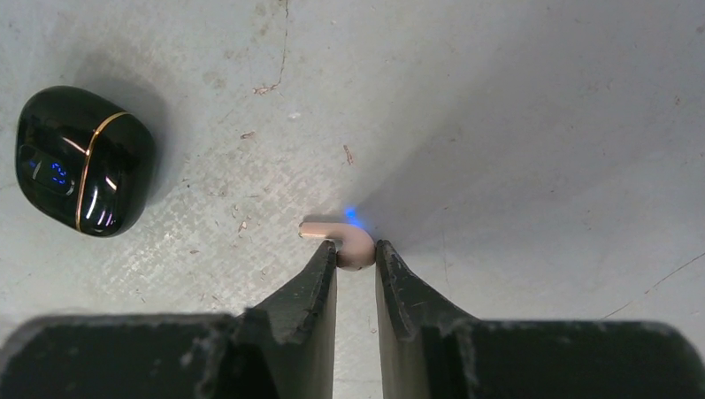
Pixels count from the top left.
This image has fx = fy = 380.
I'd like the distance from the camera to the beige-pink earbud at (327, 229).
roughly 0.148 m
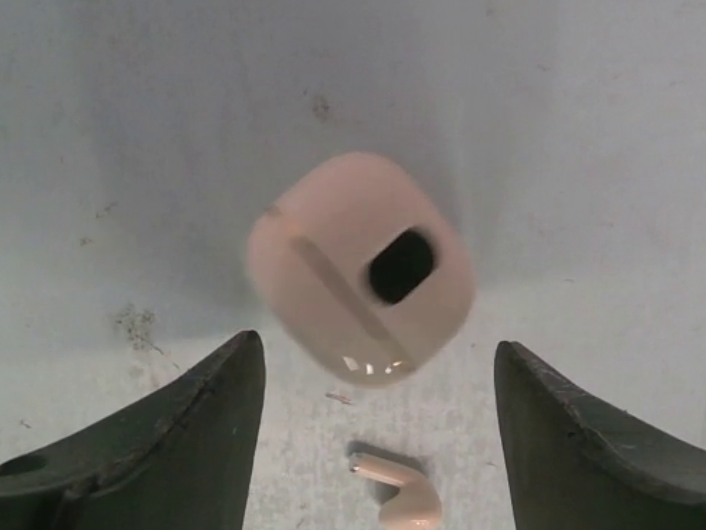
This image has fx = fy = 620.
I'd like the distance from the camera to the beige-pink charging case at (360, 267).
roughly 0.133 m
